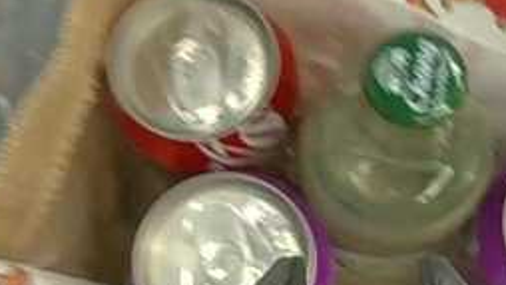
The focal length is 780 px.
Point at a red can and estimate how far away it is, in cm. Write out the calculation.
Position in the image: (196, 74)
Endpoints: (109, 87), (296, 67)
Apparent span = sqrt((296 - 109)**2 + (87 - 67)**2) = 188 px
Physical span ~ 6.0 cm
Depth = focal length * physical span / apparent span = 780 * 6.0 / 188 = 24.9 cm
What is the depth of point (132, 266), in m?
0.23
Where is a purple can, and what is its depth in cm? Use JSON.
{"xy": [222, 258], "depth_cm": 23.6}
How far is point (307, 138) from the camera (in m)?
0.25
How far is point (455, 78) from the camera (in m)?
0.20
